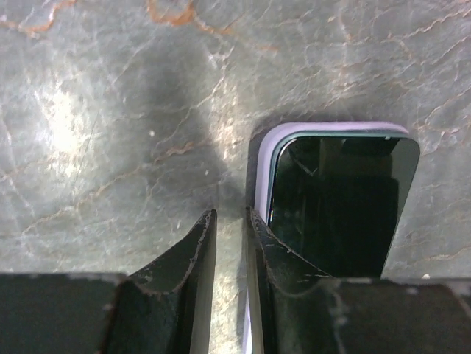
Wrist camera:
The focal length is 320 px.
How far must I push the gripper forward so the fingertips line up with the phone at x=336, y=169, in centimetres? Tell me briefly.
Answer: 1.6 cm in the pointing direction.
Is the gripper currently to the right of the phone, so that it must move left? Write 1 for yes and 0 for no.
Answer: 0
